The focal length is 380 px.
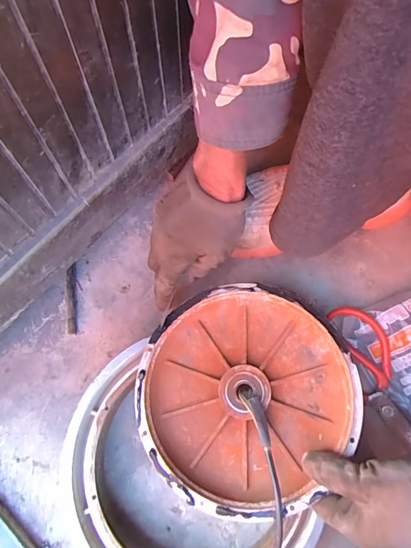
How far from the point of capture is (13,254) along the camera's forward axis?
0.372m

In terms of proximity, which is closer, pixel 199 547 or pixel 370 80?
pixel 370 80

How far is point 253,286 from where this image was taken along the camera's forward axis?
40.3 centimetres

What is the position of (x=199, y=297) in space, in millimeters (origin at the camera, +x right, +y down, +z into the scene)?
(-6, 25, 407)

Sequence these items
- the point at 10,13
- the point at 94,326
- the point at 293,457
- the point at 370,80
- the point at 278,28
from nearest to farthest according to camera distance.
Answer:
the point at 370,80
the point at 10,13
the point at 278,28
the point at 293,457
the point at 94,326

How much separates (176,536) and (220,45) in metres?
0.456

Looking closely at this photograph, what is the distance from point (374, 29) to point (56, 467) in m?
0.463

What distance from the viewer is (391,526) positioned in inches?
11.52

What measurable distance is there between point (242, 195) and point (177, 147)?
155 mm

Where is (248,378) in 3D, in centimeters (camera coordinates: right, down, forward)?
(4.4, 10.6, 38.7)

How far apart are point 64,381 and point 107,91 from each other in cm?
31.5

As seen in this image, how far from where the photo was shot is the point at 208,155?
360 mm

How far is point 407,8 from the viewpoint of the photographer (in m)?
0.175

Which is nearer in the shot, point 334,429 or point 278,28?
point 278,28

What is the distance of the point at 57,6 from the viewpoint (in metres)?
0.252

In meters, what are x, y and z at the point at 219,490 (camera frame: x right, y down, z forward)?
(0.013, 0.209, 0.367)

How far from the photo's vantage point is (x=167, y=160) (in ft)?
1.600

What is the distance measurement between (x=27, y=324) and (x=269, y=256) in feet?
1.025

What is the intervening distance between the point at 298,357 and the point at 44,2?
0.366 metres

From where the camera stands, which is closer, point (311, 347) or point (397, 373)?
point (311, 347)

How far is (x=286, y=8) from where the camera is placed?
25.7cm

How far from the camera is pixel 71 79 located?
29.8 centimetres

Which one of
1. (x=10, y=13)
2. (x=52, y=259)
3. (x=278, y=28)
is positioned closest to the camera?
(x=10, y=13)
